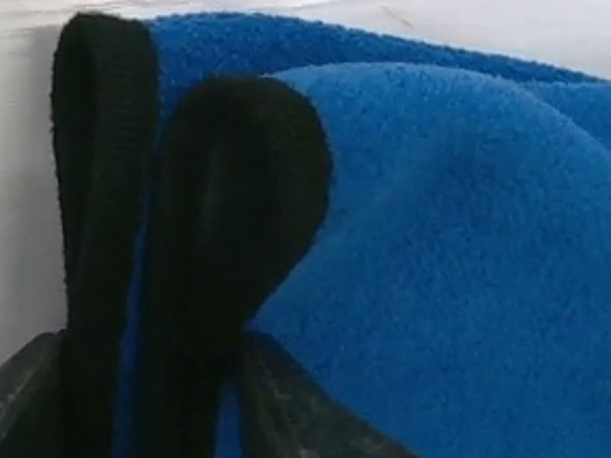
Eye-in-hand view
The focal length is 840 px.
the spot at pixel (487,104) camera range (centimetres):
14.4
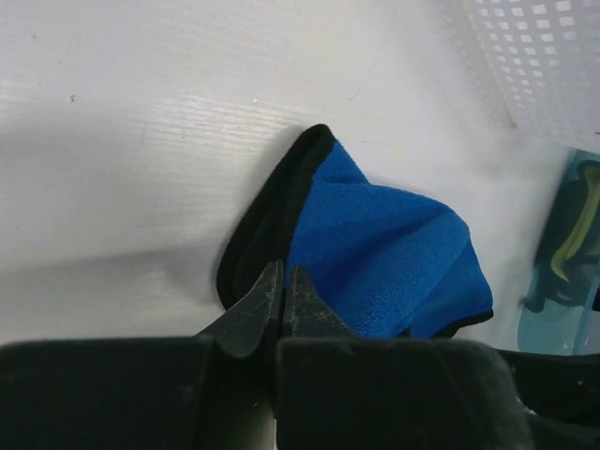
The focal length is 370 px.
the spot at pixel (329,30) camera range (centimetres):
20.4
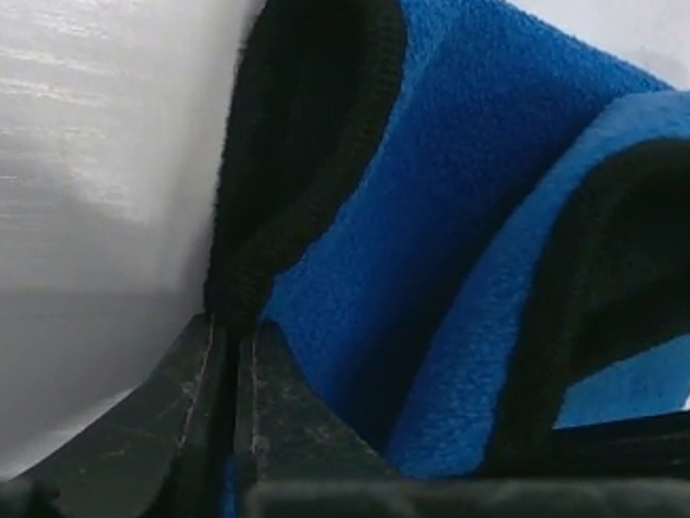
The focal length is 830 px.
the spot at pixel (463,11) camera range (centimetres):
14.4
